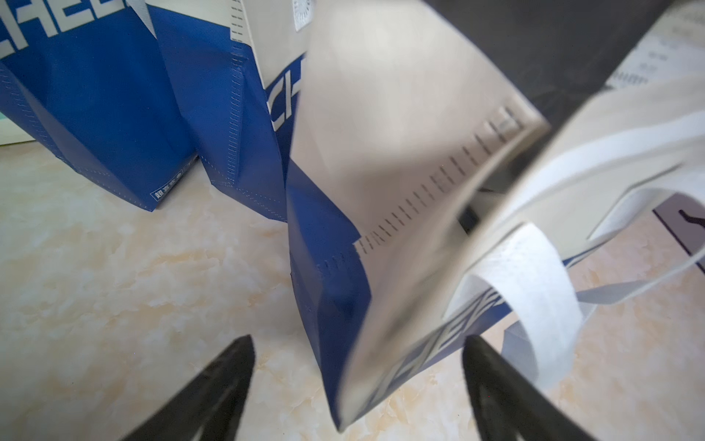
> Which is closer to the camera if you compare the spot at 224,209 and the spot at 274,54? Answer in JSON.
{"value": "spot at 274,54"}
> Give me the depth of the spot at 531,395. In cm, please. Answer in JSON.
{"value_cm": 6.3}
> Depth estimate for the spot at 119,175, please. In cm, please. Answer in JSON.
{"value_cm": 23.3}
> Is the spot at 216,49 set back farther from the camera than the spot at 522,408? Answer in JSON.
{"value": true}
> Find the distance between the spot at 227,86 and the camera. In cm, please. Answer in JSON.
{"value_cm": 16.1}
> How far is the spot at 531,395 away from the spot at 224,209 in cm? Answer in JSON.
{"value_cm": 32.3}
> The spot at 522,408 to the spot at 274,54, how far in cm? Answer in JSON.
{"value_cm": 17.4}
